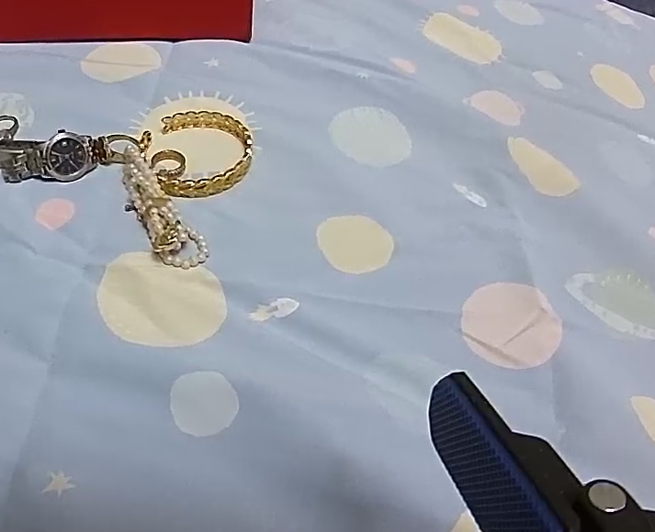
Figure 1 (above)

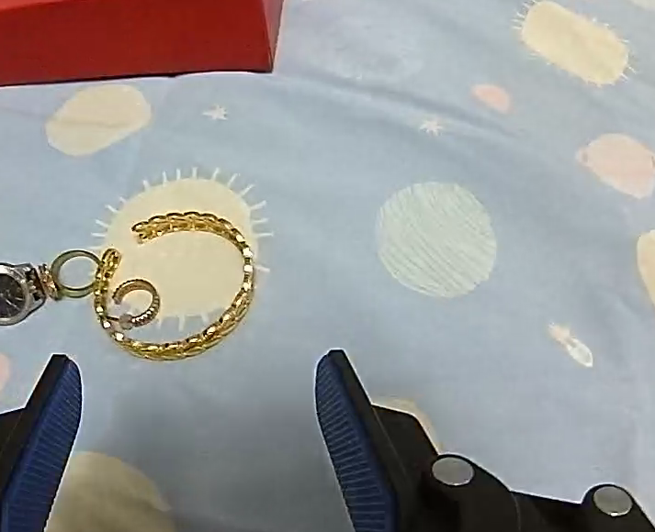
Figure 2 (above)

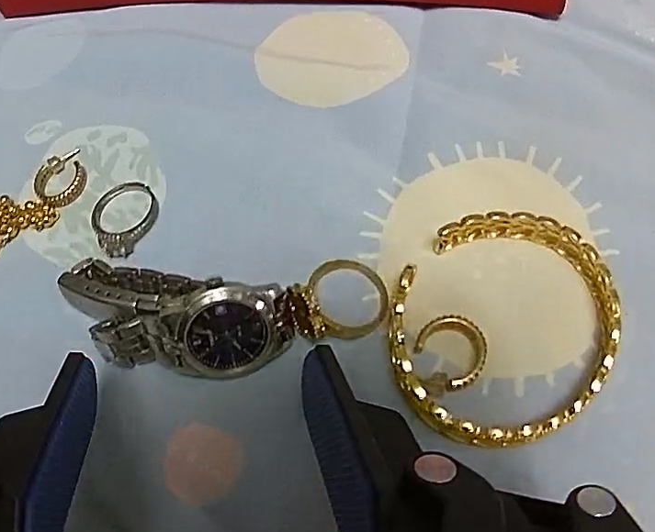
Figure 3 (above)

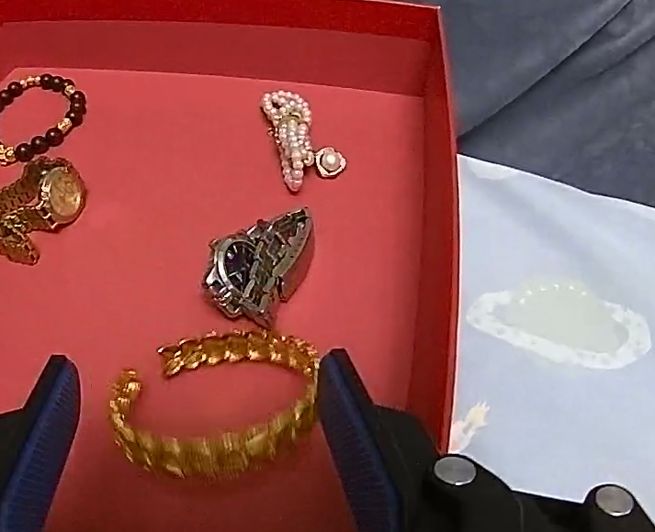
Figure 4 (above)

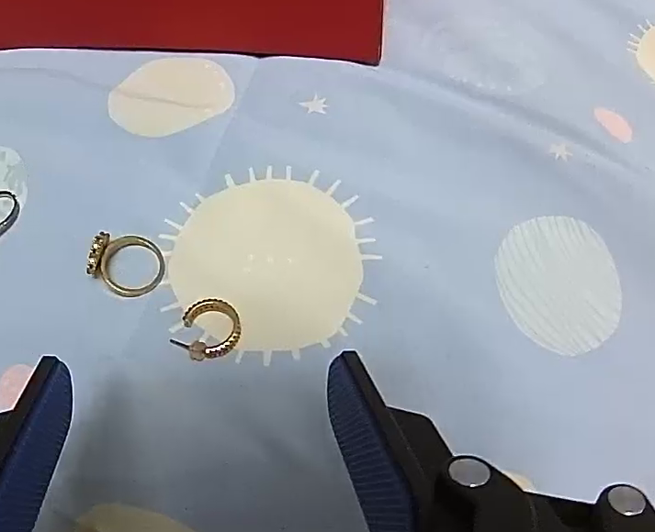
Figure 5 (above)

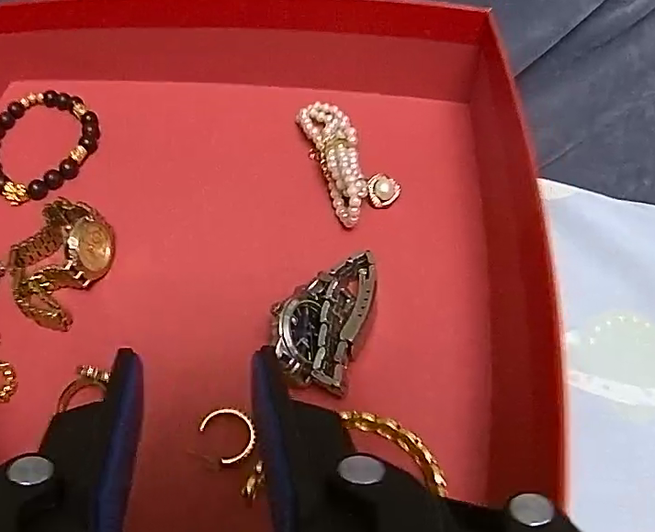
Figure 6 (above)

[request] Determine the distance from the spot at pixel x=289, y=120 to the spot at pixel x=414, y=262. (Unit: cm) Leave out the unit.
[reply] 8.5
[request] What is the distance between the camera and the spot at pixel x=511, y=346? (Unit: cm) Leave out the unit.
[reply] 15.8
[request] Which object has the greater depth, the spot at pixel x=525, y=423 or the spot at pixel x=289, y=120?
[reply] spot at pixel x=289, y=120
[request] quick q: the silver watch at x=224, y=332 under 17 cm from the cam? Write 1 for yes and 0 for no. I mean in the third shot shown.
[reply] 1
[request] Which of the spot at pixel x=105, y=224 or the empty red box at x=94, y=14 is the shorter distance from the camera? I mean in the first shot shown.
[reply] spot at pixel x=105, y=224
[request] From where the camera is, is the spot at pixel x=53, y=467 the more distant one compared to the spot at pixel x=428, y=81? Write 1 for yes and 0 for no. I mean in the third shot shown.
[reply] 0
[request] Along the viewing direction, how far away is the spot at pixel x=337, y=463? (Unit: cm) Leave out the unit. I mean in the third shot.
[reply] 9.7
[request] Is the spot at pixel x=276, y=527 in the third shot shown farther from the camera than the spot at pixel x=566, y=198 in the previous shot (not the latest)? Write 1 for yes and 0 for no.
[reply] 0
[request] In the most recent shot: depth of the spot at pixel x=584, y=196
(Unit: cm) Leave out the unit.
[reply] 21.3
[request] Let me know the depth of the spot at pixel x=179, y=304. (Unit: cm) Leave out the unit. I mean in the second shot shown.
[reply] 19.2
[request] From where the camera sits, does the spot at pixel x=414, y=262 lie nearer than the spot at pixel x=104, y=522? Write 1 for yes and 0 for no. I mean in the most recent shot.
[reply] 0
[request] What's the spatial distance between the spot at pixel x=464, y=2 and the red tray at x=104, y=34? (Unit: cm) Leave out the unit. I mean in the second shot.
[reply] 18.9
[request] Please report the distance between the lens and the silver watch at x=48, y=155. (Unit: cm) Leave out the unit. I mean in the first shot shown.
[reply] 24.3
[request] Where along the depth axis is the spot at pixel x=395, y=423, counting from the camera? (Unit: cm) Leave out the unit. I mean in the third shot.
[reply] 9.8
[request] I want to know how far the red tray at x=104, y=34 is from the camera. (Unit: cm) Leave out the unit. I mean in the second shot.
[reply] 22.9
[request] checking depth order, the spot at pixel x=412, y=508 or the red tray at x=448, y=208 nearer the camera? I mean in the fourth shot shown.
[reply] spot at pixel x=412, y=508
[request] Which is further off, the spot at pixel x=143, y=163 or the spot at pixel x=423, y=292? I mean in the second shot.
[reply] spot at pixel x=143, y=163
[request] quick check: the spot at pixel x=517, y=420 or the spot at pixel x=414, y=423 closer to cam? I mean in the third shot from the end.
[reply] spot at pixel x=414, y=423
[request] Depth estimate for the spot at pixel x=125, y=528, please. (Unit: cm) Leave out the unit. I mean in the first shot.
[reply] 16.3
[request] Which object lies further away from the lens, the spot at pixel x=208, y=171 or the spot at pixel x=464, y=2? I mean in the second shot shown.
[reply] spot at pixel x=464, y=2
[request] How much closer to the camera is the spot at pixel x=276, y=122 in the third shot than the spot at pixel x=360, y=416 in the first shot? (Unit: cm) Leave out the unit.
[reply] 3.9
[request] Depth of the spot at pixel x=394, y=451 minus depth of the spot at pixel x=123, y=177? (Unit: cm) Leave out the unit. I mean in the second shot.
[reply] -13.1
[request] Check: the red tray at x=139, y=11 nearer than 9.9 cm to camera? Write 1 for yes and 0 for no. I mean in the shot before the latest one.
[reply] 0
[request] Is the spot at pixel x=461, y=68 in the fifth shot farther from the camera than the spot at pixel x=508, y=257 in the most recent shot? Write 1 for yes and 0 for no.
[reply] 1
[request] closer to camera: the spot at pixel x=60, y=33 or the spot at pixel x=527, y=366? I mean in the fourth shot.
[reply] spot at pixel x=527, y=366
